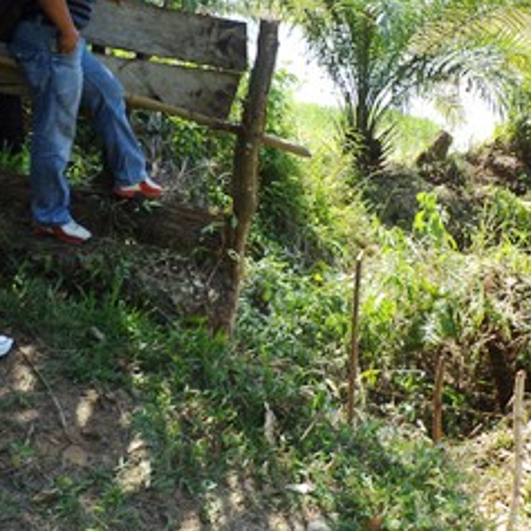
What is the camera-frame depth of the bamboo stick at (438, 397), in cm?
325.8
